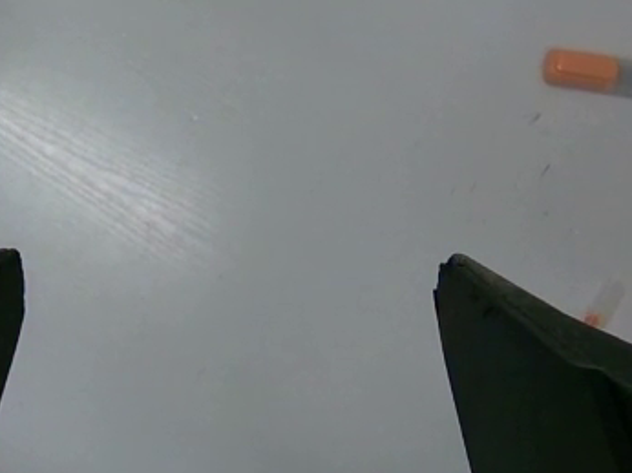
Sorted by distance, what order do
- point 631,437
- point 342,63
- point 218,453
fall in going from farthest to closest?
point 342,63 > point 218,453 > point 631,437

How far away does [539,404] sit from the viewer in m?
0.100

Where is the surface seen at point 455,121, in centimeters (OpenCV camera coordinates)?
(9.5, -7.9, 49.6)

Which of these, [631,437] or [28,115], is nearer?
[631,437]

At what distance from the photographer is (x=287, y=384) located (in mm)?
470

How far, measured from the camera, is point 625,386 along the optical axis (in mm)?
84

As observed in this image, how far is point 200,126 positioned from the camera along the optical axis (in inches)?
18.94

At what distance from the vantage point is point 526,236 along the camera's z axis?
1.614 feet

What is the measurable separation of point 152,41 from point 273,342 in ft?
0.727

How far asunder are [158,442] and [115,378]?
0.048m

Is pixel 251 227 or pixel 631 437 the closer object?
pixel 631 437

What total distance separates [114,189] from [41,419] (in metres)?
0.155

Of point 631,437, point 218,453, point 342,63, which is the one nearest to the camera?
point 631,437

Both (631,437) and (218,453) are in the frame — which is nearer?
(631,437)

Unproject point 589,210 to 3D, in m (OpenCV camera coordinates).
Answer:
(0.182, -0.018, 0.497)

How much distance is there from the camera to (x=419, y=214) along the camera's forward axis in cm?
48.7

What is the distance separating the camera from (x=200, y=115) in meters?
0.482

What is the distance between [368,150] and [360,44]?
7.6 centimetres

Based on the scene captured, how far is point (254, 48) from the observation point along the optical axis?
48.9cm

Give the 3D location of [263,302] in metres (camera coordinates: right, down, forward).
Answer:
(-0.035, 0.042, 0.474)

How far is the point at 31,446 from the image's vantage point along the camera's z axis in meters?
0.453

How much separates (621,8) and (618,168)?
11.7cm

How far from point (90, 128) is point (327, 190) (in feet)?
0.548
